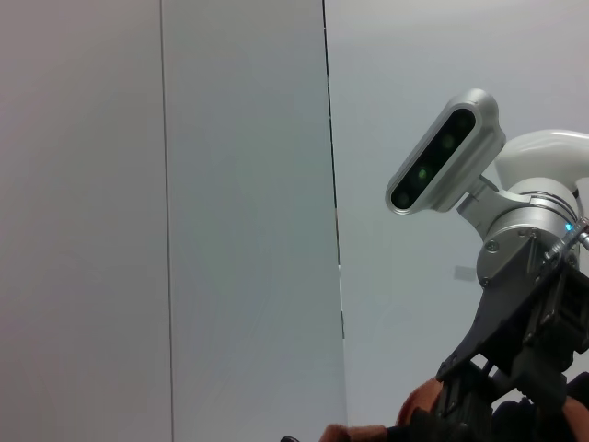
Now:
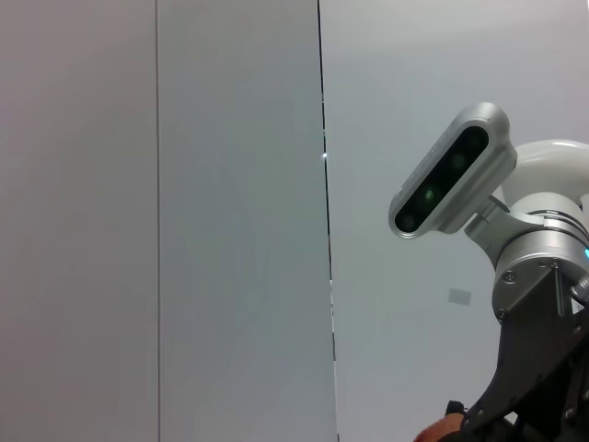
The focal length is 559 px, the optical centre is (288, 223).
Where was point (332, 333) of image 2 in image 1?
[341, 312]
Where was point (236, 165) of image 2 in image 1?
[243, 153]
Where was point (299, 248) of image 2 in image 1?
[306, 233]
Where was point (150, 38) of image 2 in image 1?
[158, 31]
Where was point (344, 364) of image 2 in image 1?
[351, 346]
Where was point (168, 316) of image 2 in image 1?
[181, 299]
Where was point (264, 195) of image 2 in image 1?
[271, 182]
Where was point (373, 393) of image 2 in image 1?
[380, 374]
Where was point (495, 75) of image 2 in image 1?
[497, 60]
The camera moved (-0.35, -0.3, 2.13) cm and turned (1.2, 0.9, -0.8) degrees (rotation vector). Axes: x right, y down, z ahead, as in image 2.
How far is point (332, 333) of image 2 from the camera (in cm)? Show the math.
In image 1: (341, 312)
Lens distortion: small
Corrected for the turn = (341, 312) rotated by (-1.2, -0.9, 0.8) degrees = (331, 325)
Shift in y = 325 - 333 = -8 px, too small to triangulate
Estimated depth ≈ 89.8 cm
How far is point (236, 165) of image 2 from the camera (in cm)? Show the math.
In image 1: (243, 153)
Lens distortion: small
Corrected for the turn = (243, 153) rotated by (-1.2, -0.9, 0.8) degrees = (235, 164)
Shift in x = 235 - 236 = -1 px, too small to triangulate
Estimated depth ≈ 69.4 cm
